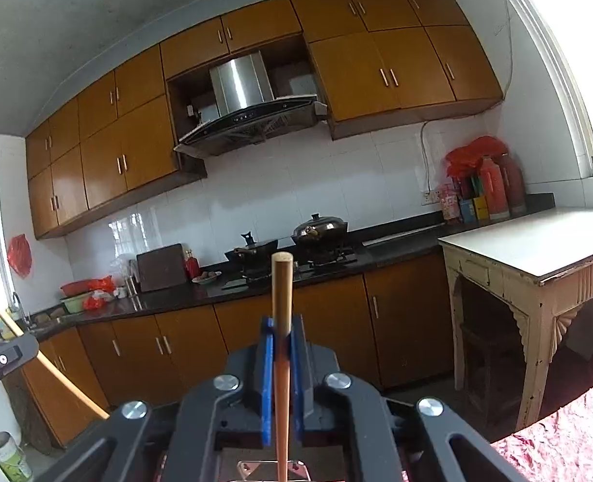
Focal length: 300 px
Q: Which sits in front relative to the camera, point 478,233 or point 135,47?
A) point 135,47
B) point 478,233
A: B)
Q: i need the depth for point 480,213
A) 20 cm
B) 77 cm
C) 151 cm
D) 39 cm
A: C)
Q: Roughly how far is point 478,233 from point 51,258 in the actual scene?
A) 305 cm
B) 427 cm
C) 218 cm
A: A)
Q: Is point 434,175 less than 400 cm away from where the picture was taken?
A) No
B) Yes
A: B)
Q: In terms of distance to the camera, which is greater: point 134,312 or point 51,258?
A) point 134,312
B) point 51,258
A: B)
Q: Point 135,47 to point 480,213, how far?
A) 446 cm
B) 251 cm
A: B)
Q: depth of point 383,104
A) 71 cm
B) 141 cm
C) 198 cm
D) 100 cm
A: B)
Q: What's the distance between point 134,312 and point 434,175?
A) 288 cm
B) 141 cm
C) 202 cm
A: C)
